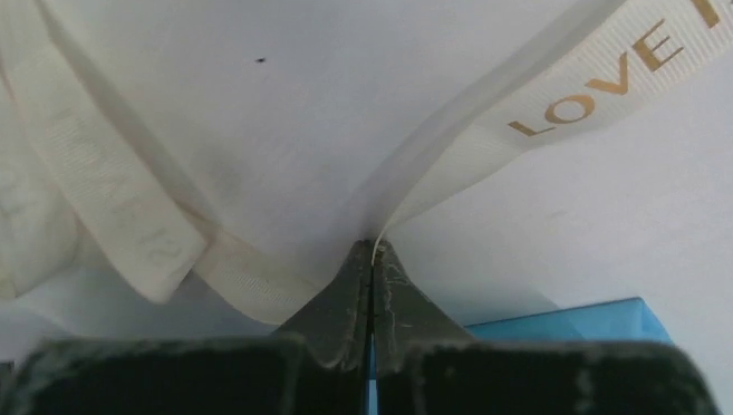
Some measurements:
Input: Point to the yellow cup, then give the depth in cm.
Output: No yellow cup in this image
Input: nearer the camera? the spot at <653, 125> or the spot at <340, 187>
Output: spot at <653, 125>
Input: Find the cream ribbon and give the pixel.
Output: <617, 68>
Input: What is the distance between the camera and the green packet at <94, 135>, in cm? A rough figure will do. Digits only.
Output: Not in frame
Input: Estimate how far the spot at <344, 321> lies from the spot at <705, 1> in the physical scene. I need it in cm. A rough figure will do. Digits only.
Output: 9
